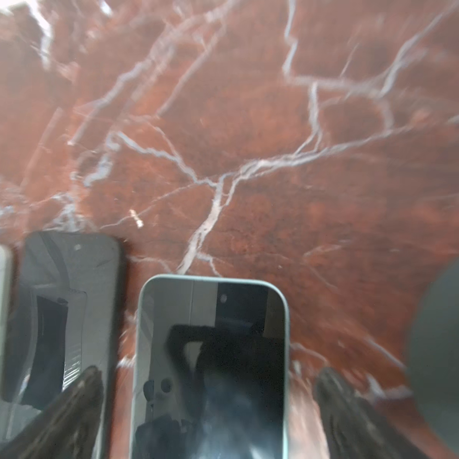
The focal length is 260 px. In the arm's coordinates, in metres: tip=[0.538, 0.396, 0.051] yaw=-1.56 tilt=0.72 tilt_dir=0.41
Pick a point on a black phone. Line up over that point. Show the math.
Black phone: at (63, 335)
Spot straight below the gripper: (221, 359)
Offset right in the picture ≈ -0.089 m
Offset up in the picture ≈ 0.006 m
Picture right, in the arm's axes = (cos(yaw), sin(yaw)) = (cos(-1.56), sin(-1.56)) = (0.011, -1.000)
Picture up, in the arm's axes = (-sin(yaw), cos(yaw)) = (1.000, 0.011)
Move = offset right · picture right + offset up · picture up = -0.089 · (0.011, -1.000) + 0.006 · (1.000, 0.011) = (0.005, 0.089) m
Target = tip + move = (0.538, 0.396) + (0.005, 0.089) = (0.543, 0.485) m
Length of the move = √(0.005² + 0.089²) = 0.089 m
Lined up before the move (within 0.02 m)? 0.089 ≥ 0.02, so no
